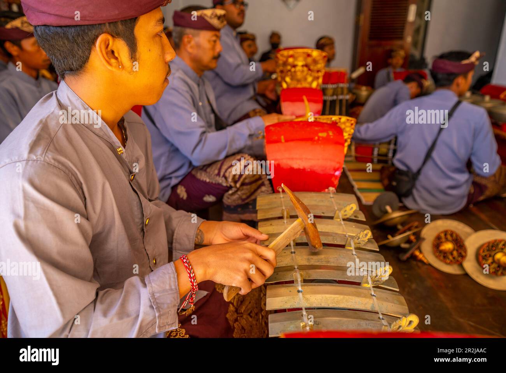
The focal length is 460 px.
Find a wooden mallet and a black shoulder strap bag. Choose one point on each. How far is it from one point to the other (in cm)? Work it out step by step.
Wooden mallet: at (290, 235), depth ≈ 103.8 cm
Black shoulder strap bag: at (409, 177), depth ≈ 212.6 cm
Offset in the image plane ≈ 65.3 cm
Depth offset = 212.6 − 103.8 = 108.8 cm
Distance = √(offset in the image plane² + depth offset²) = √(65.3² + 108.8²) = 126.9 cm
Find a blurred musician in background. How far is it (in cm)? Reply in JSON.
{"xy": [203, 128], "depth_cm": 161.7}
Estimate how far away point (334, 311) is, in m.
0.984
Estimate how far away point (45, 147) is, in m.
0.875
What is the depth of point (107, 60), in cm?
93.1
